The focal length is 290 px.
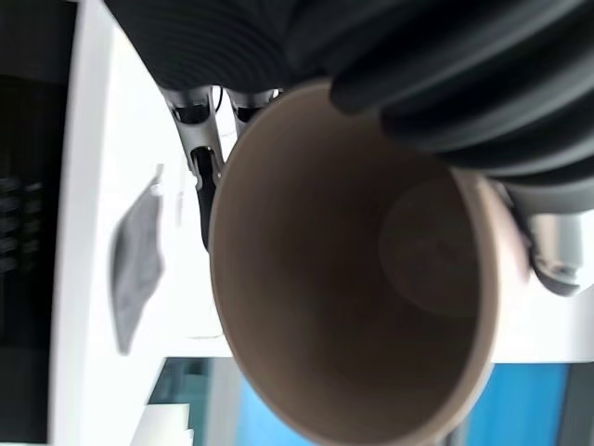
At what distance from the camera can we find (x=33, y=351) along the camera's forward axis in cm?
35.5

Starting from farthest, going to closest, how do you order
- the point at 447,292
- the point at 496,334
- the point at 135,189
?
the point at 135,189 > the point at 447,292 > the point at 496,334

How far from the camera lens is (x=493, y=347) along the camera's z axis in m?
0.064

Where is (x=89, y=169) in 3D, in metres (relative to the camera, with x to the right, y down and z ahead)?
(-0.242, -0.082, 0.331)

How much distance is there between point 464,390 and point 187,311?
3.101ft

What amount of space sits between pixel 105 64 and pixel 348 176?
1.184ft

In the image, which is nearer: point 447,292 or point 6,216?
point 447,292

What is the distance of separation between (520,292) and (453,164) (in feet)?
0.156

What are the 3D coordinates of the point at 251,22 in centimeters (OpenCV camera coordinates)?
(-1.1, -4.9, 6.5)

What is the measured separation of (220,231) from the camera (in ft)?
0.370

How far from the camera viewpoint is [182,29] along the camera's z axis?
7.2 cm

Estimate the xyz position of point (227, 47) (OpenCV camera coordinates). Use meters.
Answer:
(-0.019, -0.050, 0.075)

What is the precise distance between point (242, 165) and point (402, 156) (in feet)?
0.208

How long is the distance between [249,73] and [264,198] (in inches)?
1.77

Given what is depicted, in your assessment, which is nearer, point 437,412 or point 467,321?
point 437,412

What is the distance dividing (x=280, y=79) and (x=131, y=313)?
51.3 cm

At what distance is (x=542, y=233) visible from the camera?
0.082 m

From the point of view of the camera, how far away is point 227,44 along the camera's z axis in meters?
0.074

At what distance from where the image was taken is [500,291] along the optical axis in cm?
6.2

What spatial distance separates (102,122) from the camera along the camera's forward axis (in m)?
0.332

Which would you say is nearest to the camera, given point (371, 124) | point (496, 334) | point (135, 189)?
point (496, 334)

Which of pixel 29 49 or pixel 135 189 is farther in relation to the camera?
pixel 135 189

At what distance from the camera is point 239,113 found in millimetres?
118
